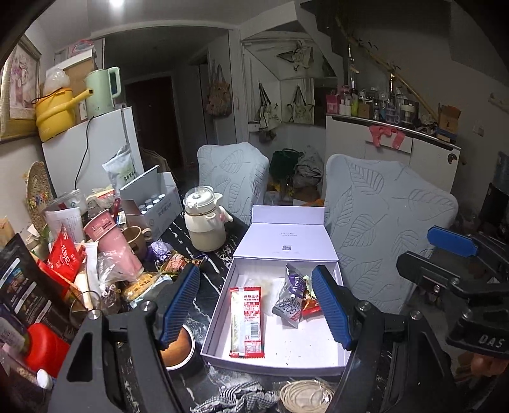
purple-silver pouch pixel = (x=291, y=299)
open white box (x, y) = (x=223, y=305)
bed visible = 0.
